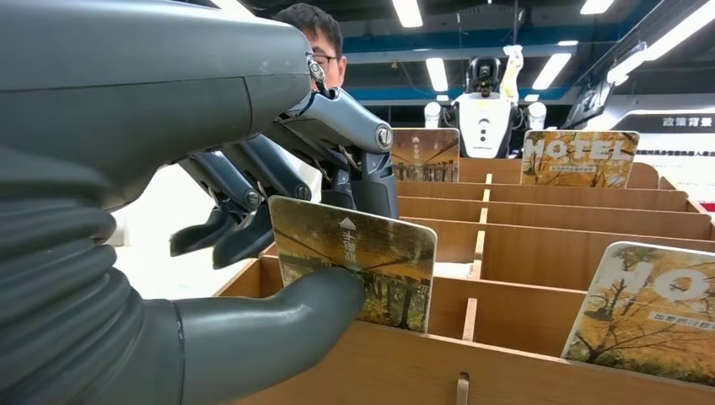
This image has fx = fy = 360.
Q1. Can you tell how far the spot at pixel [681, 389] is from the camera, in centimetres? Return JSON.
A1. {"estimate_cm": 9.7}

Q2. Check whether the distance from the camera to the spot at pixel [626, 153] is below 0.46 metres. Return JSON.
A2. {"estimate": true}

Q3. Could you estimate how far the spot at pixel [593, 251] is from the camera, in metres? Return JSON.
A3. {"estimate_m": 0.173}

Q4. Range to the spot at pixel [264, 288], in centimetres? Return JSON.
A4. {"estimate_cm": 18.8}

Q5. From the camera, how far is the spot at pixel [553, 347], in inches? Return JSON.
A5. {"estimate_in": 5.4}

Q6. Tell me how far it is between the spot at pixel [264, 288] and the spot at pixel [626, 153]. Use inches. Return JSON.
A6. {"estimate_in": 8.3}

